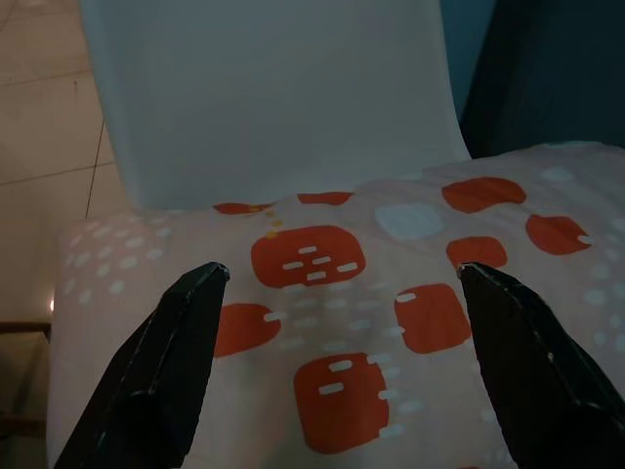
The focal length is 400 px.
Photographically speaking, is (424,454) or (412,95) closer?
(424,454)

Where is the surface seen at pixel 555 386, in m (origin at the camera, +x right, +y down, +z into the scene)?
(0.041, 0.027, 0.069)

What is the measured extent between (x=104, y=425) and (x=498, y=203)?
0.39 metres

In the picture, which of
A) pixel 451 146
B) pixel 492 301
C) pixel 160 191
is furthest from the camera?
pixel 451 146

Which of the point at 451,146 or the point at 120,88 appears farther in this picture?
the point at 451,146

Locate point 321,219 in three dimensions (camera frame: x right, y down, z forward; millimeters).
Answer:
(4, -12, 382)

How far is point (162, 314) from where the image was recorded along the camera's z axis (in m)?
0.08

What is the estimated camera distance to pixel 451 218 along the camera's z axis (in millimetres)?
378

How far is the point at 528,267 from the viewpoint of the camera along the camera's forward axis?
346mm

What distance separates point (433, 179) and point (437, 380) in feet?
0.68

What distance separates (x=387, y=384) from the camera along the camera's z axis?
0.976 feet

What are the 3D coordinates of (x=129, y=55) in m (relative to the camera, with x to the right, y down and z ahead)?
(-0.163, -0.153, 0.348)

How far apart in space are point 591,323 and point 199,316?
0.35 meters

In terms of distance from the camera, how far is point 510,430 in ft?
0.27

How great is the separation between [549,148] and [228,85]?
359mm

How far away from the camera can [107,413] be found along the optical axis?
6.2 cm

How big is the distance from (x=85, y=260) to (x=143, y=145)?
0.392 feet

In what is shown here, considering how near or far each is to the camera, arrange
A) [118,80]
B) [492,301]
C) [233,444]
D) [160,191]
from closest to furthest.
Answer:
[492,301], [233,444], [118,80], [160,191]

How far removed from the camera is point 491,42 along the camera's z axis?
1.721 ft

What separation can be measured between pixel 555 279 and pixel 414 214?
130mm

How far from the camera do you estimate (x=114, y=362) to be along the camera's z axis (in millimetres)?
71

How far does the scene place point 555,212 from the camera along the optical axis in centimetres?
37.6

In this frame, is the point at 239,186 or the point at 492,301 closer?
the point at 492,301
